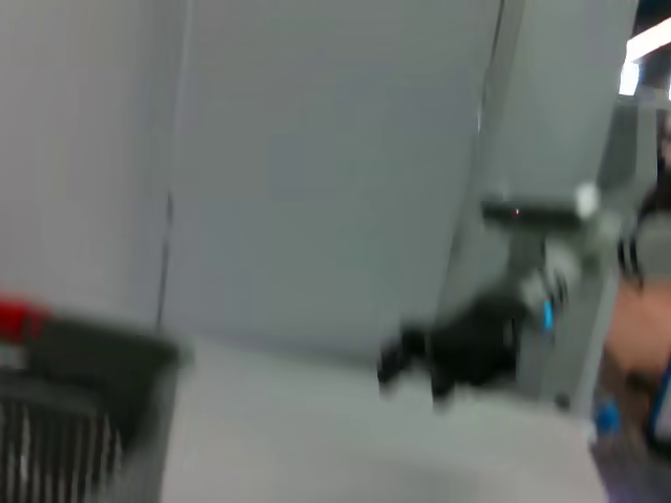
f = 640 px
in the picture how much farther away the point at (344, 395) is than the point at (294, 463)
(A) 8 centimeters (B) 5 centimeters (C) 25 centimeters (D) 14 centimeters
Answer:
D
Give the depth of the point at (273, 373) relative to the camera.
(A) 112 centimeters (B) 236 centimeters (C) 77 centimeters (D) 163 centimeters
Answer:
C
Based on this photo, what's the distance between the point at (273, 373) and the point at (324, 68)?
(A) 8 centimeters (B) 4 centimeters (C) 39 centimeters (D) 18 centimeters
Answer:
C
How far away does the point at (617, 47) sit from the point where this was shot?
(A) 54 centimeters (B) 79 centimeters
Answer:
B
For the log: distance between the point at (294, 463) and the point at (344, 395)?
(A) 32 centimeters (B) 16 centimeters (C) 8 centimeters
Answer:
B
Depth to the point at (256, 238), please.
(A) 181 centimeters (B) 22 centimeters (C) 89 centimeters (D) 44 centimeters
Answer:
C
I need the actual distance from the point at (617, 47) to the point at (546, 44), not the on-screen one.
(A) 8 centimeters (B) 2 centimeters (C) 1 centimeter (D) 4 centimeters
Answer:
A
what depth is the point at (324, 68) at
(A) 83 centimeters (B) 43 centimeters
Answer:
A
